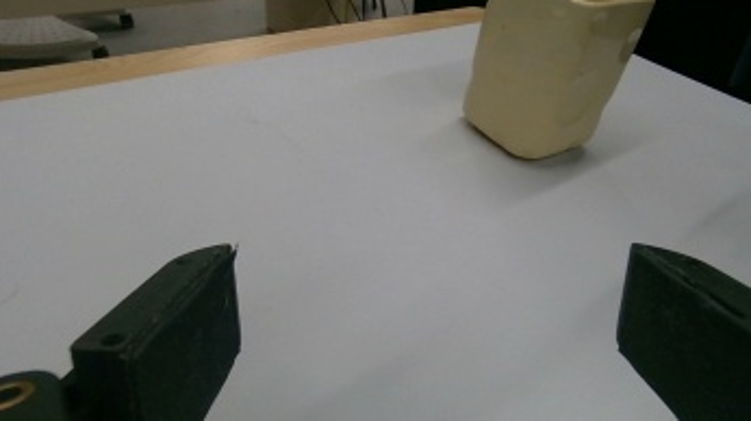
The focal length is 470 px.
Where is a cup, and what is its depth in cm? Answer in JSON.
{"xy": [554, 72], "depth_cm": 28.0}
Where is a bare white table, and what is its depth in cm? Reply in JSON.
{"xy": [354, 198], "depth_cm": 28.0}
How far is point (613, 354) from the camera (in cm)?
21.7
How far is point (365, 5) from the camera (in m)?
1.67
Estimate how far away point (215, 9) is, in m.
2.04
